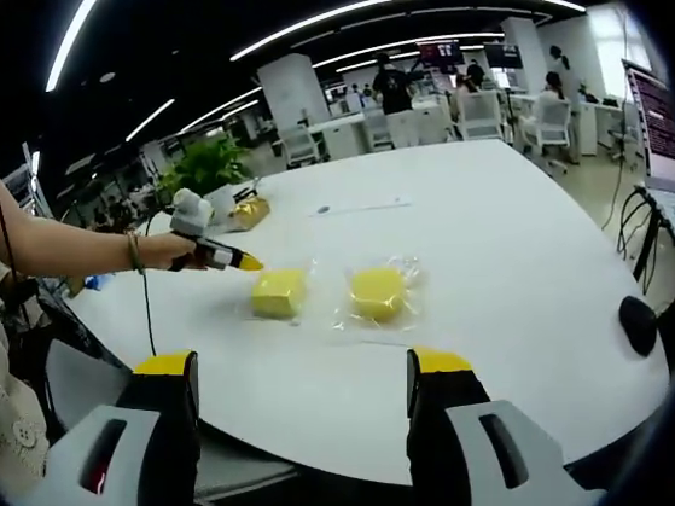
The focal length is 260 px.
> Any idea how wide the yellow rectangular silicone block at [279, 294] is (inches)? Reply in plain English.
The span of the yellow rectangular silicone block at [279, 294] from edge to edge is 3.5 in.
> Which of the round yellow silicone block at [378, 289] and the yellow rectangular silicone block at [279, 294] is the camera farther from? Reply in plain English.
Of the two, the round yellow silicone block at [378, 289] and the yellow rectangular silicone block at [279, 294], the farther is the yellow rectangular silicone block.
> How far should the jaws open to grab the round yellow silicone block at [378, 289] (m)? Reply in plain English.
Edge to edge, the round yellow silicone block at [378, 289] spans 0.073 m.
